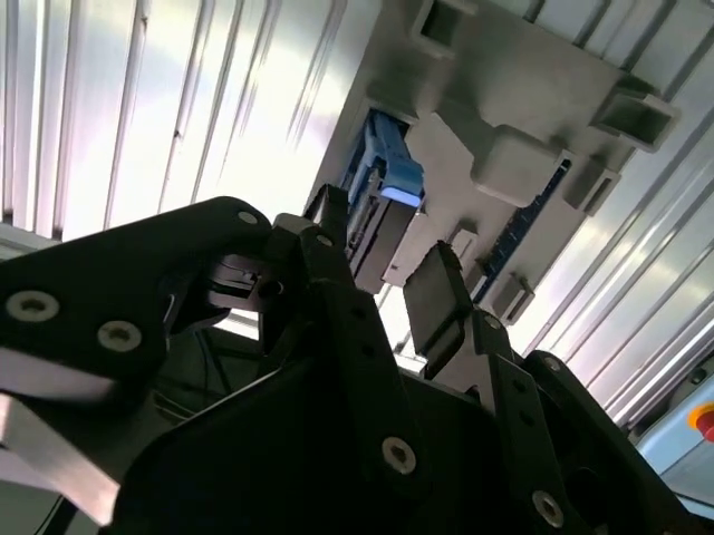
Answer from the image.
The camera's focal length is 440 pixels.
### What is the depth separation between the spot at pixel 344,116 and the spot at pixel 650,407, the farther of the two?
14.8 cm

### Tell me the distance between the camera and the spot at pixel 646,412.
47.2 cm

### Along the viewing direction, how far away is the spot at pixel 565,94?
30.8 cm

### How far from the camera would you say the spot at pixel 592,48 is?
30.0 cm

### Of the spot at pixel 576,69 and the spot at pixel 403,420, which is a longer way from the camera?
the spot at pixel 576,69

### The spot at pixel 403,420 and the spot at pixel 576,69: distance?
31.6 cm

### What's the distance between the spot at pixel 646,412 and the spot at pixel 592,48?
38.4 cm

